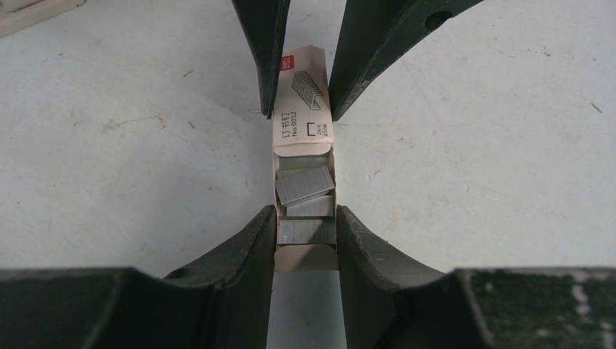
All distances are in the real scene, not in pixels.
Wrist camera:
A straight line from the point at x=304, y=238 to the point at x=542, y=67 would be 16.0 cm long.
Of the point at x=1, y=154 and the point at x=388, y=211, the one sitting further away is the point at x=1, y=154.
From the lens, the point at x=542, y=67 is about 17.0 cm away.
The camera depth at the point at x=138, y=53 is 20.4 cm.
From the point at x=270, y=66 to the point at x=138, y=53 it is 13.6 cm.
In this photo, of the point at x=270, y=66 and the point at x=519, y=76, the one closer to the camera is the point at x=270, y=66.
